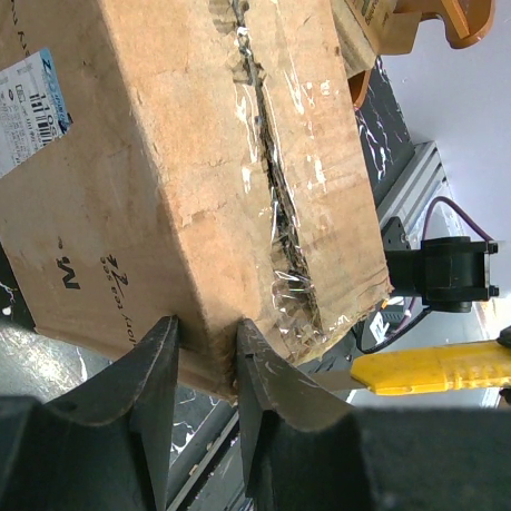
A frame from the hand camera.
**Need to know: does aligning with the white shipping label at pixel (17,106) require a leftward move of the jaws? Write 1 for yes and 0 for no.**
1

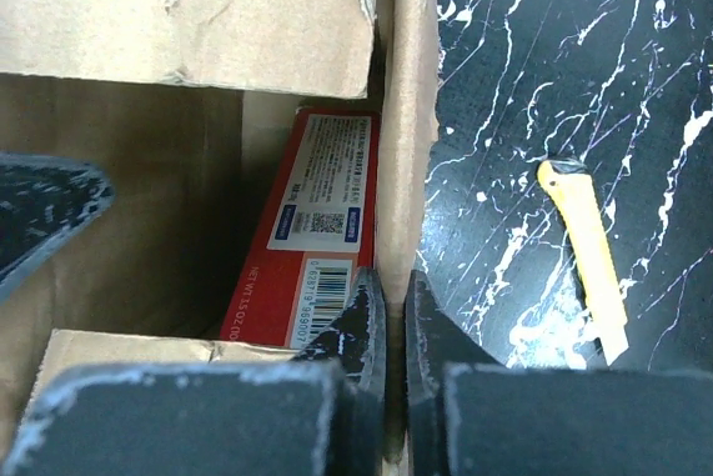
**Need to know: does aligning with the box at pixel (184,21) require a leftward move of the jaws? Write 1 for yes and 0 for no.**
1

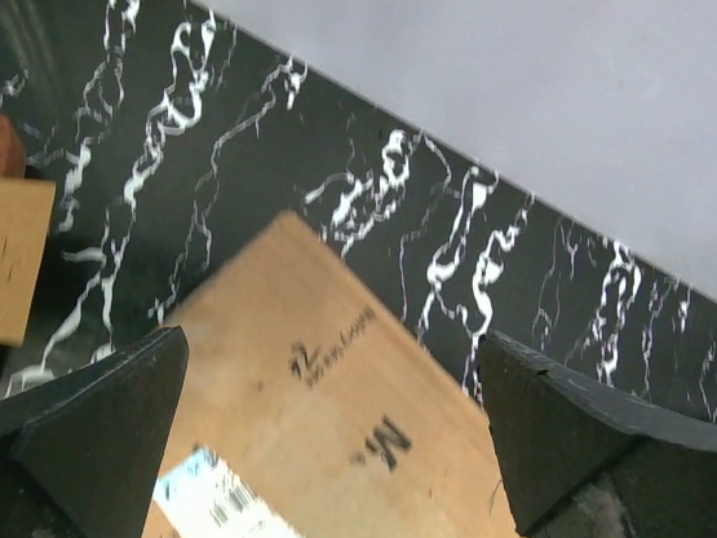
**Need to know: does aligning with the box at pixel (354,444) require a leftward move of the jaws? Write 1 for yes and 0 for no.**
0

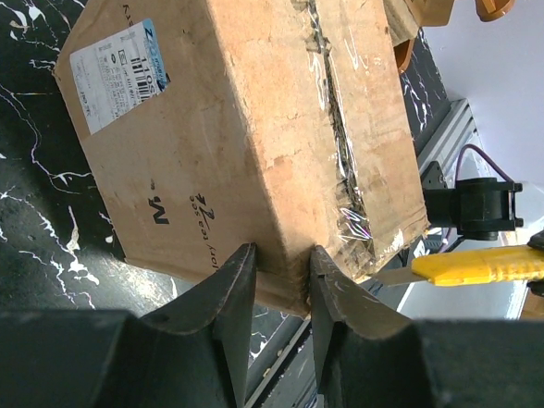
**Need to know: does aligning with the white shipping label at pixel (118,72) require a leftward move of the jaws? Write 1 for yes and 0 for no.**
1

